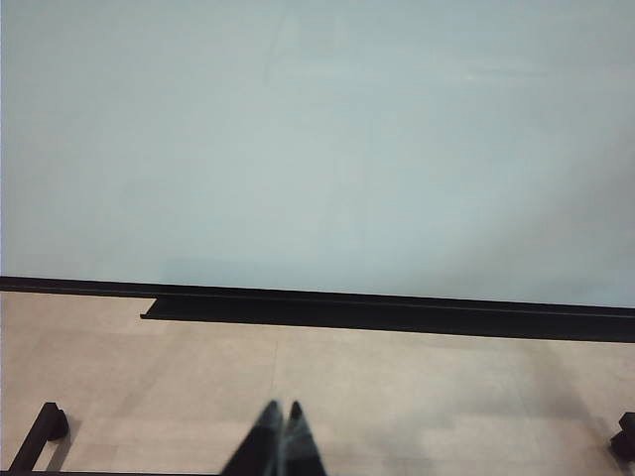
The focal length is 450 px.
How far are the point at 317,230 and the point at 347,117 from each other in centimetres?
17.2

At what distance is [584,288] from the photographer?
2.304ft

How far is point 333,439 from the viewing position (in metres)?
0.495

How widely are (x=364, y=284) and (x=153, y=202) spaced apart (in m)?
0.337

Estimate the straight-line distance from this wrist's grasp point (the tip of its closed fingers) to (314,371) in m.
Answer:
0.495

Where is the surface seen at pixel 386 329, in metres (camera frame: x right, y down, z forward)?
(0.086, 0.129, 0.642)

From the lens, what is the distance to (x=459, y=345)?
617 mm

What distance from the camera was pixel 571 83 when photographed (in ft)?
1.786

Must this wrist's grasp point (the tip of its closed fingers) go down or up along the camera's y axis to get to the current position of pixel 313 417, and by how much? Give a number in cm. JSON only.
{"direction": "down", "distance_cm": 16.7}

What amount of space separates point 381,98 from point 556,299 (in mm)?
431

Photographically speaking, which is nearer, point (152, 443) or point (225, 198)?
point (152, 443)

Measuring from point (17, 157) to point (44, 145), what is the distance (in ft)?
0.152

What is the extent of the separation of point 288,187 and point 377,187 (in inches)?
4.88

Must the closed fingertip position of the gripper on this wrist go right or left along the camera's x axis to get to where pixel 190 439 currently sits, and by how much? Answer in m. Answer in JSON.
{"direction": "left", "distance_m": 0.136}

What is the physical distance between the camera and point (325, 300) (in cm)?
68.4

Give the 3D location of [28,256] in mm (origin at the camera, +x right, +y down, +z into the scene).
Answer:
(-459, 26, 698)

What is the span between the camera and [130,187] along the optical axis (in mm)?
632

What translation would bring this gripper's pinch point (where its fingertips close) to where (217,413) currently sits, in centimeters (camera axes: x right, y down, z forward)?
(-11.5, 16.2, 42.4)

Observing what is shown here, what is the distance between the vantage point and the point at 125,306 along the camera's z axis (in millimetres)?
661

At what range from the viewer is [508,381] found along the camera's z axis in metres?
0.569

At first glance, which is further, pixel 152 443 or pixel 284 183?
pixel 284 183

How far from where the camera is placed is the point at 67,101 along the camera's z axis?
0.571 m

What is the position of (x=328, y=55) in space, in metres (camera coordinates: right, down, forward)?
(0.004, -0.218, 0.534)

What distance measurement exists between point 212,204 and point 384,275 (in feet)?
0.918

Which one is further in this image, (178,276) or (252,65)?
(178,276)
